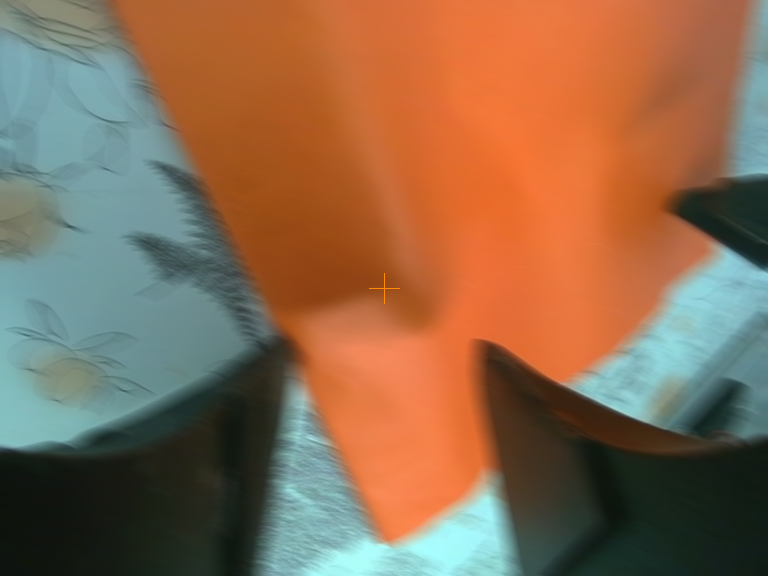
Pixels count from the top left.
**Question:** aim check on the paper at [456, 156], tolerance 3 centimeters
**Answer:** no

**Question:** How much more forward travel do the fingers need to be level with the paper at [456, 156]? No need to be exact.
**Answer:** 6 centimeters

